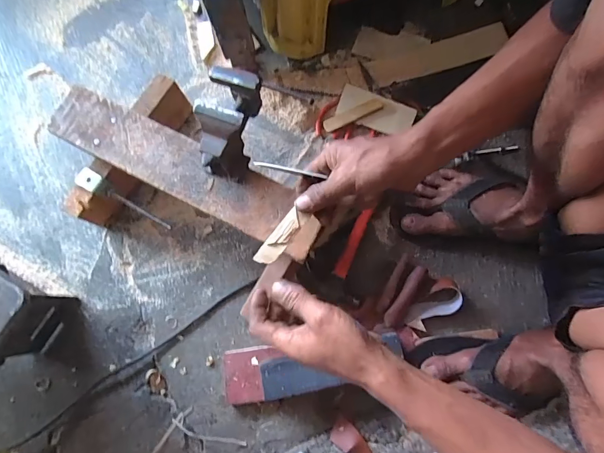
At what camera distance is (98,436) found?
53.7cm

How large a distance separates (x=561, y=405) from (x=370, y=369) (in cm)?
39.3

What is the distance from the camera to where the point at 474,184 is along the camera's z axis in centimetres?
57.0

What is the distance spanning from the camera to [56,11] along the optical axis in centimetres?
69.0

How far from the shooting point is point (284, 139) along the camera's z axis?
63.5cm

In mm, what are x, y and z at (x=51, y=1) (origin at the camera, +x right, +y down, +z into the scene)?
(-446, -400, 694)

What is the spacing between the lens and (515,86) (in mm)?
343

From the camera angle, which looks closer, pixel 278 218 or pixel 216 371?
pixel 278 218

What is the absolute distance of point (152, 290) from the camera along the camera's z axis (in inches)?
22.85

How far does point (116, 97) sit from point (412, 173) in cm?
53.6

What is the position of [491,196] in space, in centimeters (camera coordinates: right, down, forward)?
(28.1, -4.4, 54.3)

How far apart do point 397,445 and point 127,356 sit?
16.56 inches

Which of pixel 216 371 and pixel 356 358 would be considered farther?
pixel 216 371

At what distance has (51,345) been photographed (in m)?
0.56

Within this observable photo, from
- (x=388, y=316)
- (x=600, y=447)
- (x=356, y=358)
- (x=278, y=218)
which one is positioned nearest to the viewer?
(x=600, y=447)

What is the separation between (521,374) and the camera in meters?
0.47

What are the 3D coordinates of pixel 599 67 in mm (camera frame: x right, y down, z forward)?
(186, -99, 230)

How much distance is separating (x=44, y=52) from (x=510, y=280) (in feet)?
2.87

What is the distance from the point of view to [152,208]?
60.9 centimetres

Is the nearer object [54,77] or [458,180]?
[458,180]

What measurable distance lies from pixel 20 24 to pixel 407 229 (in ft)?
2.50

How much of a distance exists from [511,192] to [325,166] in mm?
314

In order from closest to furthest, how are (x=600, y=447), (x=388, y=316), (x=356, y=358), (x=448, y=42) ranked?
1. (x=600, y=447)
2. (x=356, y=358)
3. (x=388, y=316)
4. (x=448, y=42)
